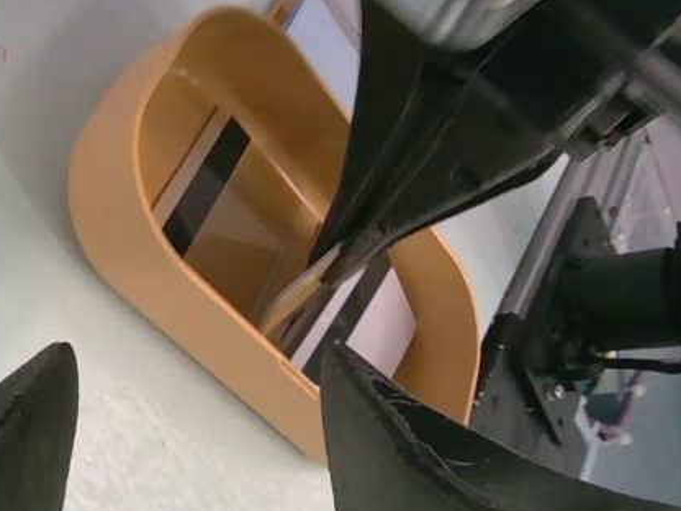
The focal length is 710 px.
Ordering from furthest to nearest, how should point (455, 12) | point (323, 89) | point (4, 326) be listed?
point (323, 89) → point (4, 326) → point (455, 12)

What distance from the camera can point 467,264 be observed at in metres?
0.42

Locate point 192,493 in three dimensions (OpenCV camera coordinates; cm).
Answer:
(-5.0, 8.1, 23.3)

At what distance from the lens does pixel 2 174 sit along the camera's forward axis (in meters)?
0.20

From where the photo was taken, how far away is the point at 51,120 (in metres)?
0.21

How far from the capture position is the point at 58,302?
0.20 metres

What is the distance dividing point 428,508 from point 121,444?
15.9cm

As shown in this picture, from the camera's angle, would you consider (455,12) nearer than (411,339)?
Yes

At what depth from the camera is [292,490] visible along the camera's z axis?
0.893ft

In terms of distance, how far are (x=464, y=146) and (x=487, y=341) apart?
0.879ft

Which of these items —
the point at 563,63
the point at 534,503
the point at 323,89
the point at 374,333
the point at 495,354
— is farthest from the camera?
the point at 495,354

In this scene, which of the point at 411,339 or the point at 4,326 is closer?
the point at 4,326

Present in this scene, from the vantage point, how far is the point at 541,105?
146 mm

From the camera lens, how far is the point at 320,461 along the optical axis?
28.8 centimetres

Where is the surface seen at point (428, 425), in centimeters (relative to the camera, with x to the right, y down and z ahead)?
(1.1, 2.3, 10.0)

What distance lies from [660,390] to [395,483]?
2.036ft

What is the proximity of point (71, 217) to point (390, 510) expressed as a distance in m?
0.16

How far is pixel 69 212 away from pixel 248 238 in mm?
82

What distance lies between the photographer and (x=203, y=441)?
0.24 metres

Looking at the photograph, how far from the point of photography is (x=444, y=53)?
0.16m

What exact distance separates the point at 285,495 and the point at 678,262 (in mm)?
306

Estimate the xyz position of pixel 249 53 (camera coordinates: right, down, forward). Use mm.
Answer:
(-33, -73, 253)

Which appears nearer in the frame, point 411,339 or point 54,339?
point 54,339
